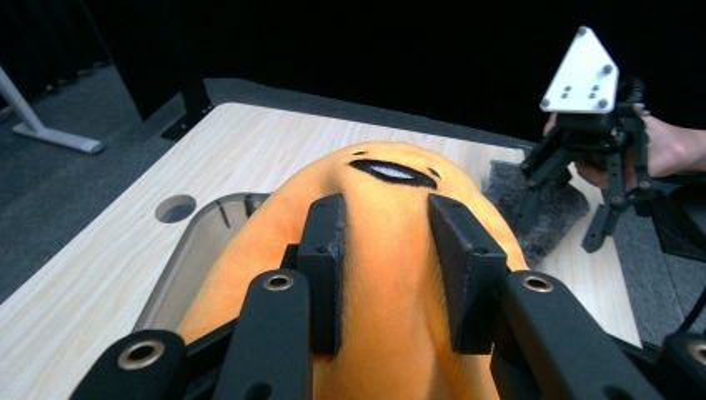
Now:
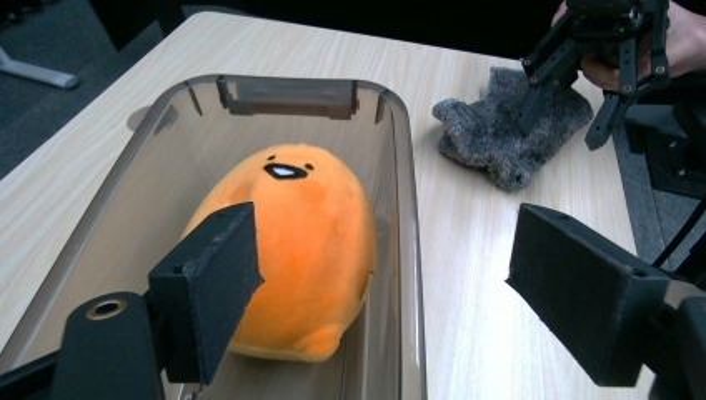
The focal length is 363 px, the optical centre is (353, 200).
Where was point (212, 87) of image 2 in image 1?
[240, 205]
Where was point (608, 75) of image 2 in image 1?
[600, 177]
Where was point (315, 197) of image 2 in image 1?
hidden
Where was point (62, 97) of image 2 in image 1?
[87, 162]
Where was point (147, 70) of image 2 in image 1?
[175, 160]
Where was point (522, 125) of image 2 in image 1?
[522, 224]
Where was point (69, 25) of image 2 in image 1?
[99, 95]
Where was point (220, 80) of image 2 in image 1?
[248, 199]
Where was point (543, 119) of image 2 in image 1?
[542, 216]
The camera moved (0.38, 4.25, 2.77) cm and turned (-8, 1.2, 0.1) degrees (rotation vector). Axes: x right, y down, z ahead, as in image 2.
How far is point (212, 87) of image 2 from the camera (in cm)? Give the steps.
In image 1: (240, 205)
Lens distortion: small
Without the rotation = (240, 205) rotated by (8, -1.2, -0.1) degrees = (231, 154)
Disparity in y = 154 - 87 = 67 px
Pixels from centre = 154 - 200 = -46 px
Depth = (focal length · move down - pixels from centre · move ahead) / disparity = (363 · 4.25 - (-46) · 2.77) / 67 = (1542.75 - (-127.42)) / 67 = 1670.17 / 67 = 24.9 cm
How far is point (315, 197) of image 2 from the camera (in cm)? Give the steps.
In image 1: hidden, so can't triangulate
Estimated depth ≈ 21.7 cm
